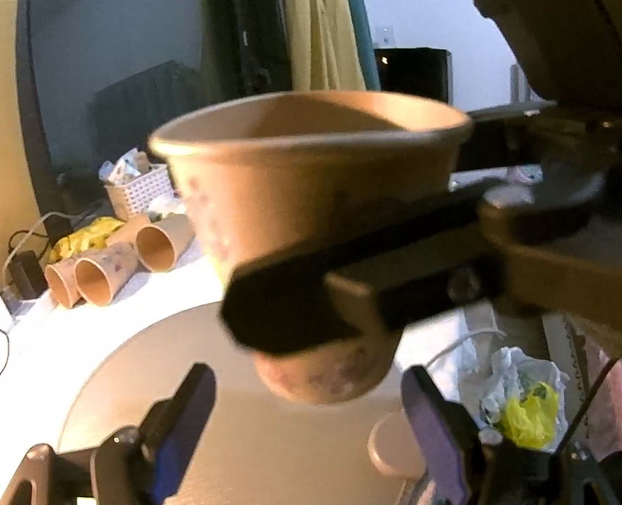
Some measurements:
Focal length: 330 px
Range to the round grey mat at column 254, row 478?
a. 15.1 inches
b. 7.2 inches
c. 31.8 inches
b.
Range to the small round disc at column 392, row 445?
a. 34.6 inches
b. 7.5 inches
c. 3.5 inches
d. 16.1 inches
b.
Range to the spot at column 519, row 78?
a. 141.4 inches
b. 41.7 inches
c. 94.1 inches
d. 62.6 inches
d.
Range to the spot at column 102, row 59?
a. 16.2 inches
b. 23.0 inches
b.
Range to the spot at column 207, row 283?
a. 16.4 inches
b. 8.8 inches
a.
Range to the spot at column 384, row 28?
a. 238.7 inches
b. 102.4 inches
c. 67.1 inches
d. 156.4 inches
c.
